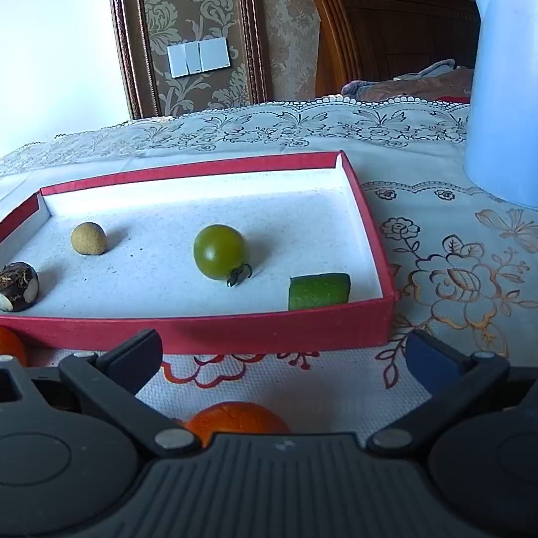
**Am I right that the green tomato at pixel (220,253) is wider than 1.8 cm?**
yep

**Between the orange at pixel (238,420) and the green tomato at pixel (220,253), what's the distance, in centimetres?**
11.3 cm

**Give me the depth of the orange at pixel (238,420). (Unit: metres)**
0.120 m

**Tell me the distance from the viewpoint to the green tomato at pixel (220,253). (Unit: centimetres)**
21.6 cm

